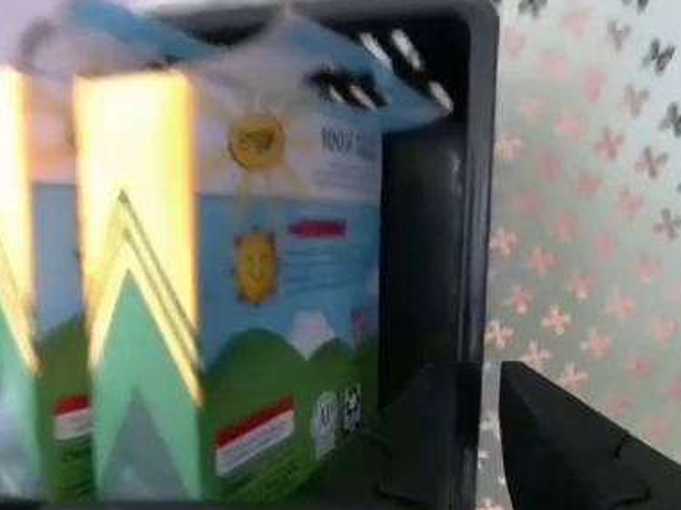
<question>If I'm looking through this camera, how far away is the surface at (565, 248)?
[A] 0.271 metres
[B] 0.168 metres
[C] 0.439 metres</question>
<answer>A</answer>
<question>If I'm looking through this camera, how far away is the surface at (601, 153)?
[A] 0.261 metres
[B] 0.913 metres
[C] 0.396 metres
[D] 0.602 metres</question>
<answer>A</answer>
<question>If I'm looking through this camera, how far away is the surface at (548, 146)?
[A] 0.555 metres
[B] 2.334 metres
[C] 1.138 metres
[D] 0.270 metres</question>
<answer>D</answer>
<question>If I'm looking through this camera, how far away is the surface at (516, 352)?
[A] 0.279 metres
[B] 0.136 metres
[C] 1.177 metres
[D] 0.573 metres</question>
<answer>A</answer>
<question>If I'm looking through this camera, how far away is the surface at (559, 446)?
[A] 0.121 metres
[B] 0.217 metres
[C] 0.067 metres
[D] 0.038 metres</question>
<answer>C</answer>
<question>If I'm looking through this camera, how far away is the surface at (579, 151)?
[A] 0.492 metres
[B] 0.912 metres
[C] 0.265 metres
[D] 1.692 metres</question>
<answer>C</answer>
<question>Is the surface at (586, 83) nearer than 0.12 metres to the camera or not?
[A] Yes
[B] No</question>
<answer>B</answer>
